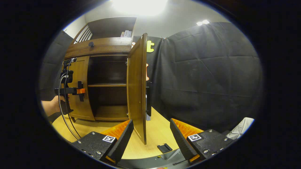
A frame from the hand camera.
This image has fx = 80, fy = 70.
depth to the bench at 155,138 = 36.2 cm.
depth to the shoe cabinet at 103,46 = 35.5 cm.
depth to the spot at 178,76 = 78.7 cm.
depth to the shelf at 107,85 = 39.9 cm.
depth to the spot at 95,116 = 41.8 cm.
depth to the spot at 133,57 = 30.7 cm.
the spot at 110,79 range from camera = 67.0 cm.
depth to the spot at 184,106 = 68.9 cm.
